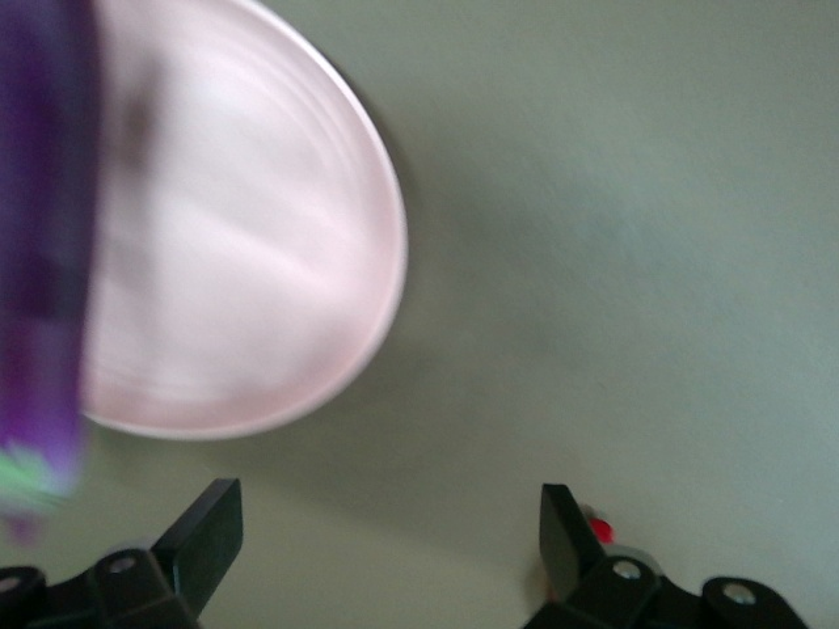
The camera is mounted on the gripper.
> How far is the pink plate at pixel (249, 278) laterally from where the fingertips are? In metres, please.
0.071 m left.
> Advance the TCP 0.1 m along its approach direction: would it remain short of the pink plate at pixel (249, 278)?
No.
> I want to know how far the eggplant at pixel (50, 72) is from the camera. In metres, please.
0.177 m.
> Does aligning the hand with the eggplant at pixel (50, 72) involve moving right?
No.
> in gripper frame, up/down to the pink plate at pixel (249, 278)? In metres, please.
0.075 m up.
